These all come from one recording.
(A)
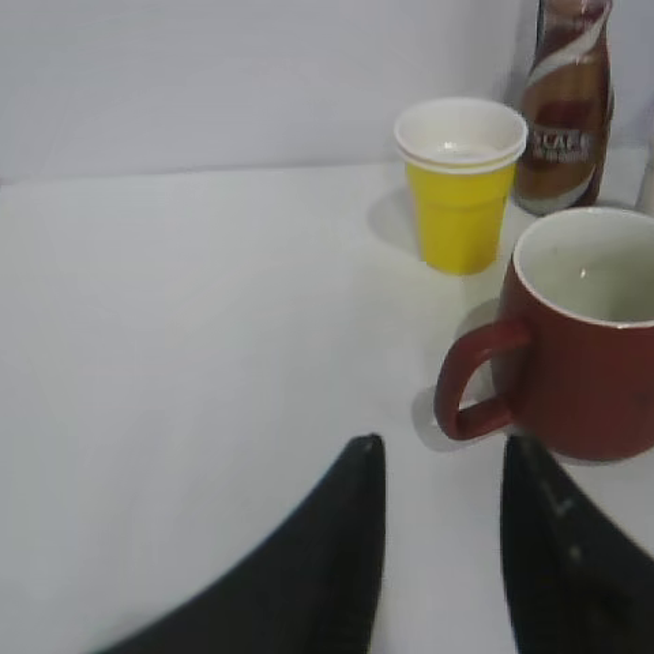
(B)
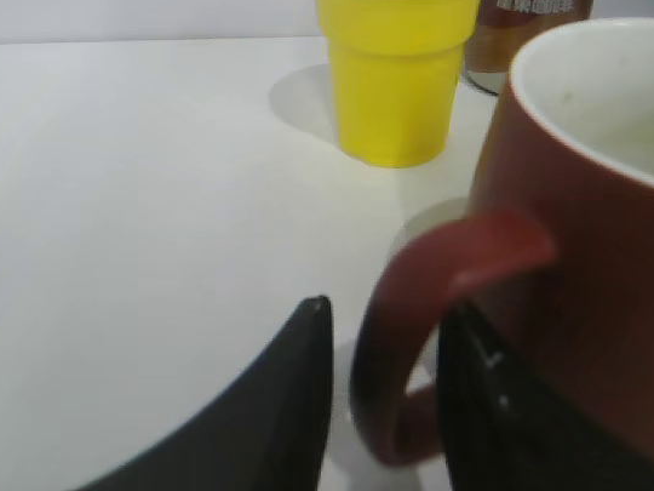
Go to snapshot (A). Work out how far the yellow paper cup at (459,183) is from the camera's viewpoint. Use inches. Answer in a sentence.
Measured from the camera, the yellow paper cup at (459,183) is 13.6 inches away.
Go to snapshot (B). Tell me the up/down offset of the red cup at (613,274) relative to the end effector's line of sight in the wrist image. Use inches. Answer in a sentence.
Relative to where the jaws point in the wrist view, the red cup at (613,274) is 1.0 inches up.
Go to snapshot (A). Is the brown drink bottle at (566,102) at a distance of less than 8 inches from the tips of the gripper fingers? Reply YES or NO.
NO.
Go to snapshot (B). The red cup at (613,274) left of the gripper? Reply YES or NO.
NO.
